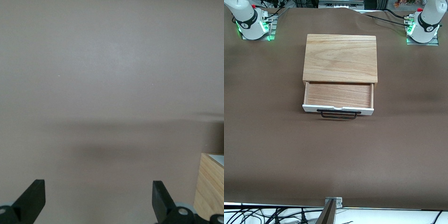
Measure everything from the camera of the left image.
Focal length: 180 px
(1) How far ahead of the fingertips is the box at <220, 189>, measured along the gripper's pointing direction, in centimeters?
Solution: Approximately 29.0 centimeters
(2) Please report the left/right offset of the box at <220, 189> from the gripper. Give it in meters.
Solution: Right by 0.292 meters
